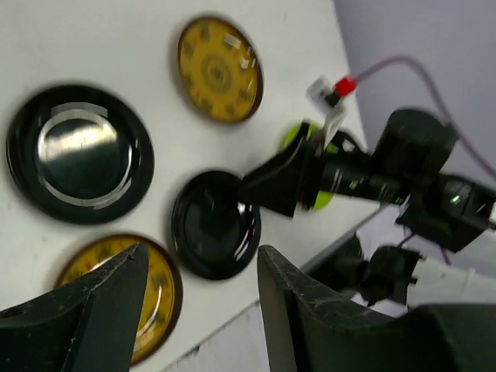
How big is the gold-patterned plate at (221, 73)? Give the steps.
Actual span ≈ 14.7 cm
Edges: (194, 19), (244, 119)
Span in pixels = sqrt((244 - 194)^2 + (119 - 19)^2) = 112 px
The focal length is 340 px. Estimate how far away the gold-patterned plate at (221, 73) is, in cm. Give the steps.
Depth = focal length * actual span / span in pixels = 340 * 14.7 / 112 = 44.6 cm
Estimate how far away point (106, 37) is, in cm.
38.8
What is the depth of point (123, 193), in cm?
38.1
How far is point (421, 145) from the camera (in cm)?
34.7
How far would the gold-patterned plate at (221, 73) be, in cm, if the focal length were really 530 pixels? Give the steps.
Depth = focal length * actual span / span in pixels = 530 * 14.7 / 112 = 69.6 cm
